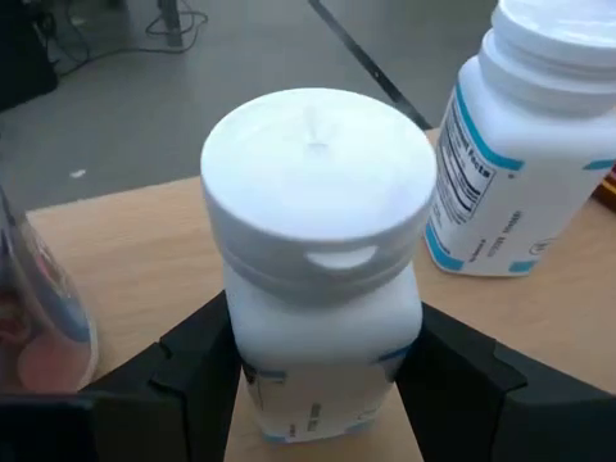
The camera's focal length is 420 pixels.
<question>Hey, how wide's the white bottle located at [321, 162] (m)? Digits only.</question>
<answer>0.037</answer>
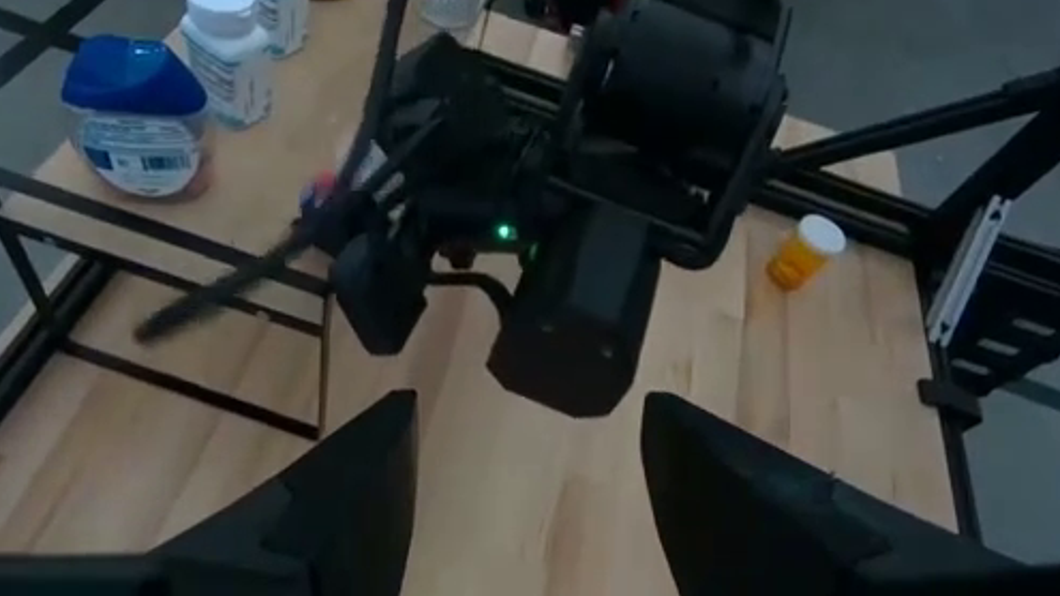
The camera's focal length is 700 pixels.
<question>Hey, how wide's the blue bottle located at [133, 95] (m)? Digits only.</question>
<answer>0.067</answer>
